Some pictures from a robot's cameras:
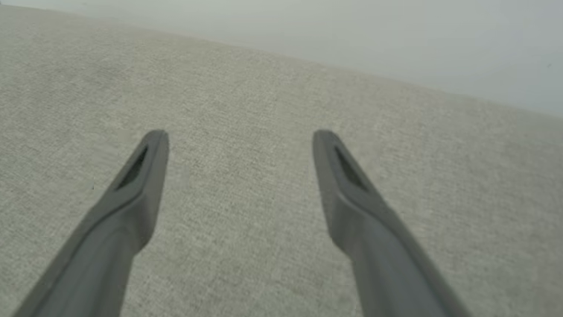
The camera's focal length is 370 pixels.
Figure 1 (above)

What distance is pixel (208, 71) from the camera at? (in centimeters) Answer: 30.3 centimeters
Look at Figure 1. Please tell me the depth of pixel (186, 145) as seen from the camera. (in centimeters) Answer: 23.0 centimeters
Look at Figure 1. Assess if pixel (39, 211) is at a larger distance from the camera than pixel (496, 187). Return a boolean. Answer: false
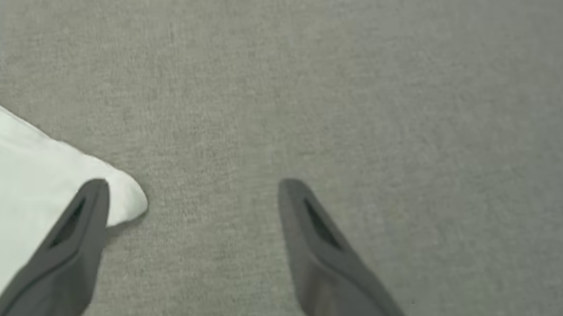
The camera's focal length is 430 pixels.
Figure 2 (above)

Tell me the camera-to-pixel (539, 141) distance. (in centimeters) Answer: 24.2 centimeters
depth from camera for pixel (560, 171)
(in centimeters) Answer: 23.4 centimeters
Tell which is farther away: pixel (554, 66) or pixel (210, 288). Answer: pixel (554, 66)
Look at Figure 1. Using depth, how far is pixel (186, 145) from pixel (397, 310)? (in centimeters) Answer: 18.4 centimeters
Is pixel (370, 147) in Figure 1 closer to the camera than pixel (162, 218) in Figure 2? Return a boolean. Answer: false
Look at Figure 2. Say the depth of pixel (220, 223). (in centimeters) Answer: 20.7 centimeters
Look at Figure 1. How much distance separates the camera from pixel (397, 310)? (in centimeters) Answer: 6.8 centimeters
